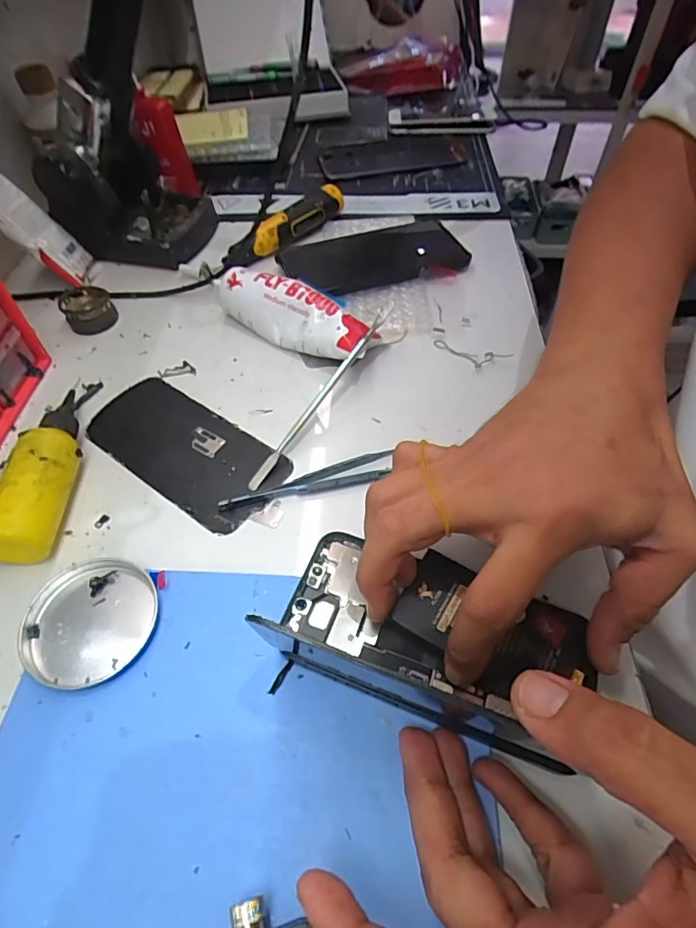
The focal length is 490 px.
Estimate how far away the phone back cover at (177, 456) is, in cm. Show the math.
Edges: (96, 413), (249, 514)
Real size across the view ≈ 12.4 cm
Size in the image = √((249 − 96)² + (514 − 413)²) = 183 px
Depth = focal length × real size ÷ size in the image = 490 × 12.4 ÷ 183 = 33.2 cm
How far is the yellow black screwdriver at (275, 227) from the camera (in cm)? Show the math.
Edges: (221, 262), (343, 196)
Real size across the view ≈ 13.2 cm
Size in the image = √((343 − 221)² + (262 − 196)²) = 139 px
Depth = focal length × real size ÷ size in the image = 490 × 13.2 ÷ 139 = 46.5 cm
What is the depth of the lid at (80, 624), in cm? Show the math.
Edges: (21, 623), (156, 623)
Real size across the view ≈ 6.9 cm
Size in the image = 156 − 21 = 135 px
Depth = focal length × real size ÷ size in the image = 490 × 6.9 ÷ 135 = 25.0 cm
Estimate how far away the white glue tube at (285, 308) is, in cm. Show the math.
Edges: (221, 276), (352, 350)
Real size across the view ≈ 11.9 cm
Size in the image = √((352 − 221)² + (350 − 276)²) = 150 px
Depth = focal length × real size ÷ size in the image = 490 × 11.9 ÷ 150 = 38.9 cm
